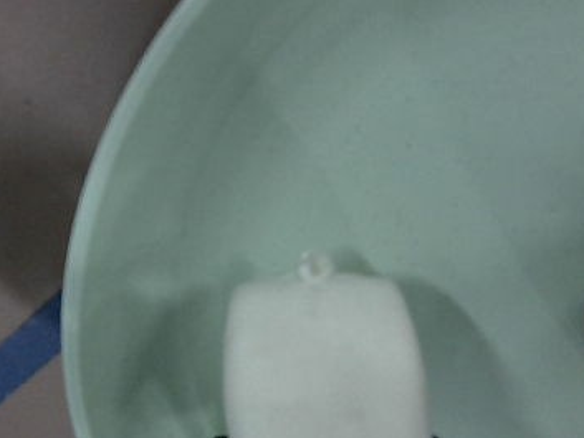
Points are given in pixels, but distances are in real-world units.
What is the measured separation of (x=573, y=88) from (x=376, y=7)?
41 millimetres

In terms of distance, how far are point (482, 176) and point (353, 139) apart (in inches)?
1.06

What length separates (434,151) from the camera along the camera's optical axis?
0.483ft

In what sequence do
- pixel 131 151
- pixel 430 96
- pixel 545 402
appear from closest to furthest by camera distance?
1. pixel 131 151
2. pixel 430 96
3. pixel 545 402

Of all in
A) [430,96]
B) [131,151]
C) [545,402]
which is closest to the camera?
[131,151]

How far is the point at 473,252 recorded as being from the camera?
157mm

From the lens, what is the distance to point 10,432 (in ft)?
0.552

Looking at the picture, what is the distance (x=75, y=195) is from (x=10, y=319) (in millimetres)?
32

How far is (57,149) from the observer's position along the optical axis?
0.472 ft

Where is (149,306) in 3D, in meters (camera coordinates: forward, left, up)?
(0.145, 0.027, -0.017)

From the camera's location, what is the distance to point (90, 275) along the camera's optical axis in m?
0.127

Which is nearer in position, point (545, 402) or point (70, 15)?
point (70, 15)

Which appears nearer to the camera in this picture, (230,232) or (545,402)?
(230,232)

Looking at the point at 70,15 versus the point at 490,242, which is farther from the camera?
the point at 490,242

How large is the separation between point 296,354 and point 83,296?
0.037 m

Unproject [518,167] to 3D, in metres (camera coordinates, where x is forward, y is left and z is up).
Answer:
(0.150, -0.044, 0.010)

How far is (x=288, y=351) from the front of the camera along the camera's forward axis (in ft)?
0.430

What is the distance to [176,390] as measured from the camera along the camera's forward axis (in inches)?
6.08

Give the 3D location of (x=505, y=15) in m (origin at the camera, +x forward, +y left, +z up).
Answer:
(0.138, -0.038, 0.036)

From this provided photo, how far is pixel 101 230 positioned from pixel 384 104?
0.185ft

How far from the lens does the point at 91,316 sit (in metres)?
0.132

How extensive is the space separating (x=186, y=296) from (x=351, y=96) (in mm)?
50

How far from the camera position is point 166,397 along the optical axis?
0.153 meters
